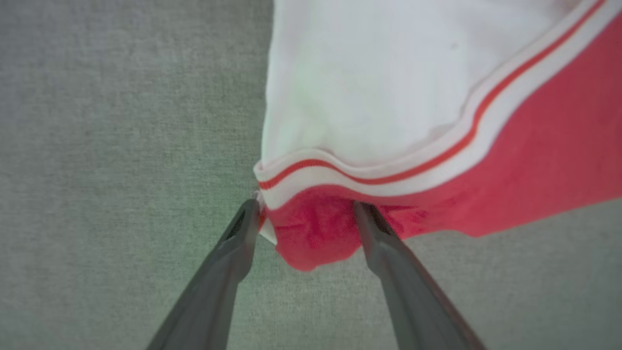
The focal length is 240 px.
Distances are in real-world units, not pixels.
(1) The spot at x=191, y=43 is how far from the spot at x=237, y=63? Roughly is fine. Use a full sentence.
Solution: The spot at x=237, y=63 and the spot at x=191, y=43 sit about 19mm from each other.
(2) Find the garment and give the pixel.
Solution: x=535, y=145
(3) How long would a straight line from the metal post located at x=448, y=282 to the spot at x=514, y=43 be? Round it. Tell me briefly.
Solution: I don't see any metal post in this image.
